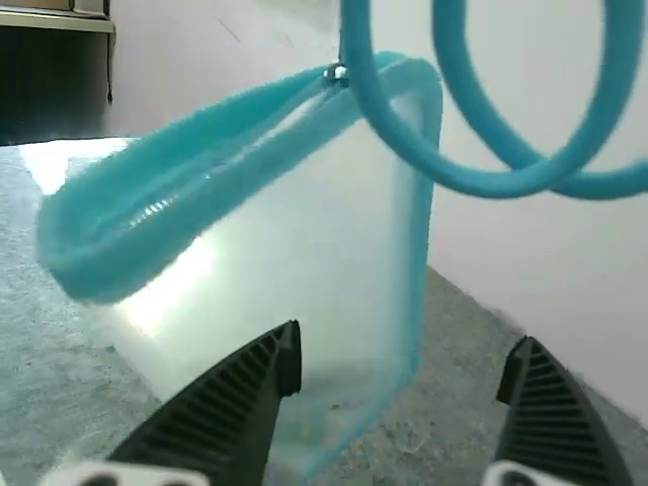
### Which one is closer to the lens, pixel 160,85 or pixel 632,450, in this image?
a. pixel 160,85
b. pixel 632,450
b

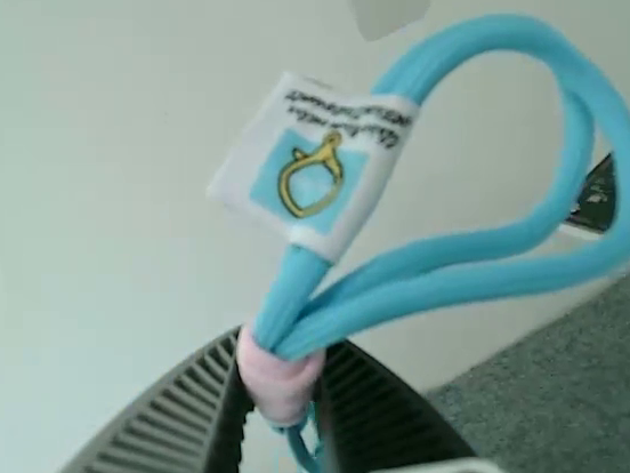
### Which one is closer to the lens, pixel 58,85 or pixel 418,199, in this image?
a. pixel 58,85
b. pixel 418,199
a

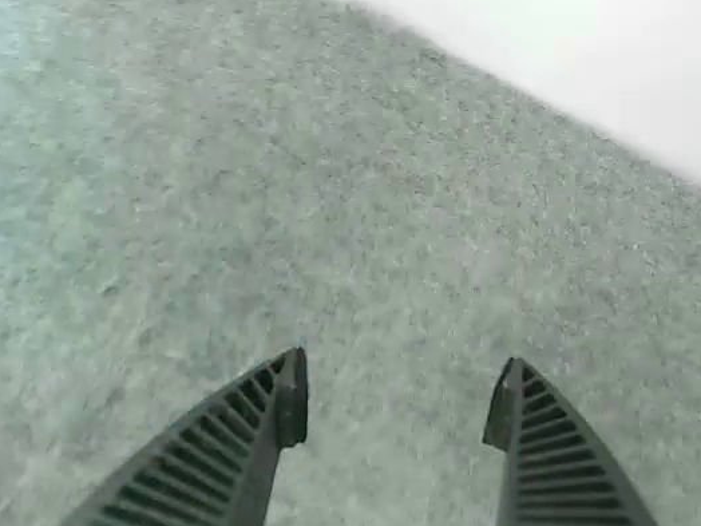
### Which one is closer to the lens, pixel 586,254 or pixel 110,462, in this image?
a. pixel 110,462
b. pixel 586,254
a

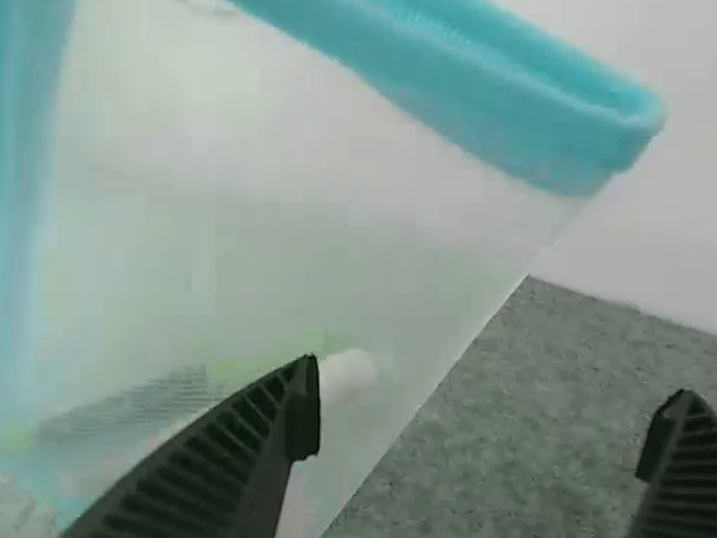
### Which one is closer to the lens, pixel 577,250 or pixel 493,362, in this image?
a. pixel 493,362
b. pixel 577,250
a

